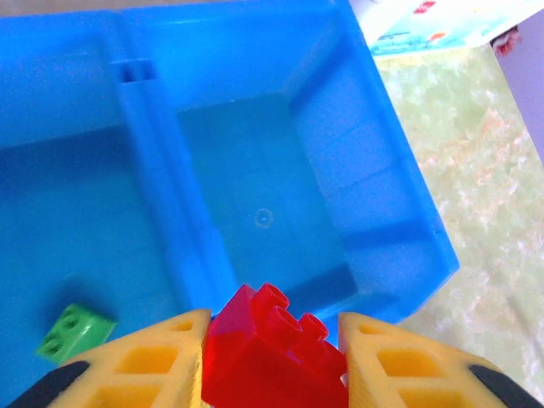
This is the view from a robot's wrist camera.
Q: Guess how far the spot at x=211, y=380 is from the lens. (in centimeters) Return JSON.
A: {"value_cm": 7.5}
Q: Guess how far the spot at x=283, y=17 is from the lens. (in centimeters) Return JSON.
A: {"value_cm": 21.5}
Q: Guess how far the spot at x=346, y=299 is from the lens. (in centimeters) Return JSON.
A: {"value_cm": 30.3}
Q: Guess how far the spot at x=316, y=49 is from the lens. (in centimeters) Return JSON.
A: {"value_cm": 25.4}
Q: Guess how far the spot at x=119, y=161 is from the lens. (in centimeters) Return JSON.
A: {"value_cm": 26.2}
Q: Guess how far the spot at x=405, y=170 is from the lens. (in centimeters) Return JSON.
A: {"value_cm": 22.0}
